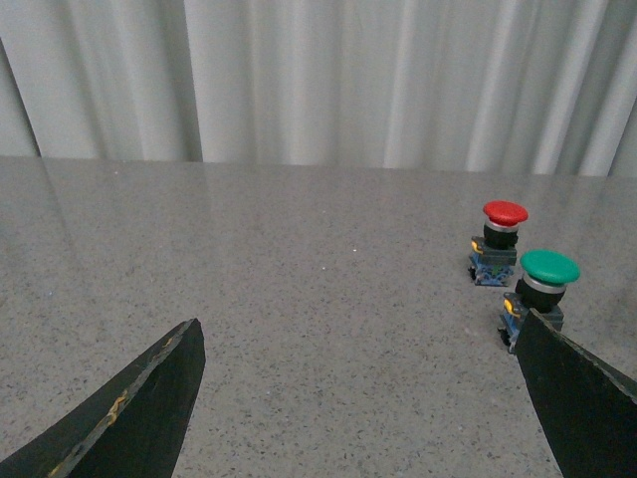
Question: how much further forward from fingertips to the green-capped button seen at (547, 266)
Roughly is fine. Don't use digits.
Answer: six inches

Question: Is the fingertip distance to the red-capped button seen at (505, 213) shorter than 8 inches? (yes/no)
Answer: no

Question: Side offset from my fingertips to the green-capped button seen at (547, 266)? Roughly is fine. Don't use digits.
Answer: six inches to the right

